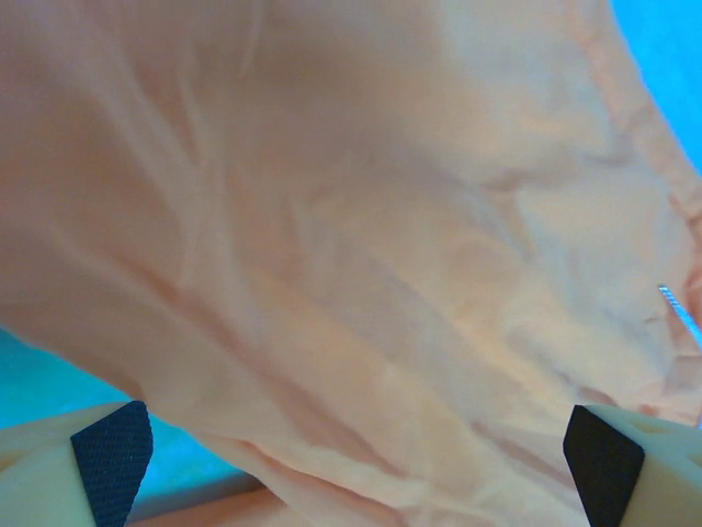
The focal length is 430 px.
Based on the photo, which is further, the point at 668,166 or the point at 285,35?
the point at 668,166

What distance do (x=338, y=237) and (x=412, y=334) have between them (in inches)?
2.19

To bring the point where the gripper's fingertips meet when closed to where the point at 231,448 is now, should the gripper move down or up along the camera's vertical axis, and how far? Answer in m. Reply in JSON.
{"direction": "down", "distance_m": 0.030}

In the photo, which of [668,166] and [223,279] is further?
[668,166]

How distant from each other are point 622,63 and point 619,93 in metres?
0.021

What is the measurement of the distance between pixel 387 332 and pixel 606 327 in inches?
7.73

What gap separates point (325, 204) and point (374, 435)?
9.4 cm

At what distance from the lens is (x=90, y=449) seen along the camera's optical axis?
0.075m

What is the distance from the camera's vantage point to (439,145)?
18.7cm

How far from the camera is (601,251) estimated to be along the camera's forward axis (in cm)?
28.1

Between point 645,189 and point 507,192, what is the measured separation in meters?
0.174

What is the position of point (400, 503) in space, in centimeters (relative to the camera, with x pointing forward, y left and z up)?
(18.3, -2.1, -10.3)

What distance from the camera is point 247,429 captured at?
0.141 m

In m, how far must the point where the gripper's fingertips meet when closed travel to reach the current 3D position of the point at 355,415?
0.077

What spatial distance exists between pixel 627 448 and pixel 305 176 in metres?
0.117

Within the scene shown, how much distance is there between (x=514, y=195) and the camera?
8.71 inches

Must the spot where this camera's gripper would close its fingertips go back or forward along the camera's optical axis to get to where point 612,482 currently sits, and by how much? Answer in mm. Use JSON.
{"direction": "back", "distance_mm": 17}

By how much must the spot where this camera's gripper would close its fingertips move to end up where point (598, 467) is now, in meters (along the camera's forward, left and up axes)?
(-0.013, -0.047, -0.009)

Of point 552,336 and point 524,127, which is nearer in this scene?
point 524,127

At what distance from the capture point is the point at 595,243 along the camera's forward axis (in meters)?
0.275

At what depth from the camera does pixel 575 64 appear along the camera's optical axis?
252 millimetres

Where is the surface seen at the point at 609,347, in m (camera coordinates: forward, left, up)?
(0.293, -0.177, -0.058)

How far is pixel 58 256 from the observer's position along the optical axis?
0.108 metres

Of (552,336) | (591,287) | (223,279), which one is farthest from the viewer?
(591,287)

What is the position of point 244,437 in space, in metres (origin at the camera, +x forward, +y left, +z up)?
(0.140, 0.035, -0.057)

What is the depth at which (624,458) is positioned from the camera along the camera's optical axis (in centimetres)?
7.4

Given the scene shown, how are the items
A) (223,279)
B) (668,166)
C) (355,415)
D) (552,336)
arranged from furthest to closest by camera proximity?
(668,166) → (552,336) → (355,415) → (223,279)
